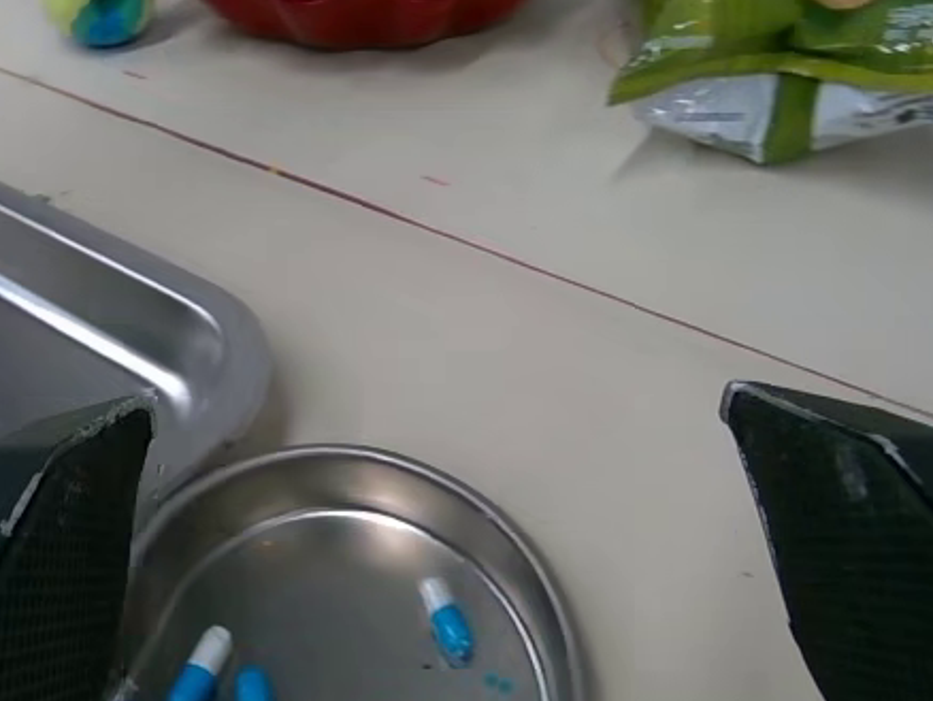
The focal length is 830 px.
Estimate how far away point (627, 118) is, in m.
0.376
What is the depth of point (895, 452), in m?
0.071
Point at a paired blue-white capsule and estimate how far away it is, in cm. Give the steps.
Location: (450, 627)
Endpoints: (426, 581), (466, 661)
Size in pixels = √((466 - 426)² + (661 - 581)²) = 89 px
True size ≈ 2.1 cm
Distance = focal length × true size / size in pixels = 830 × 2.1 / 89 = 19.6 cm
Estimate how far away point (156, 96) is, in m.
0.403
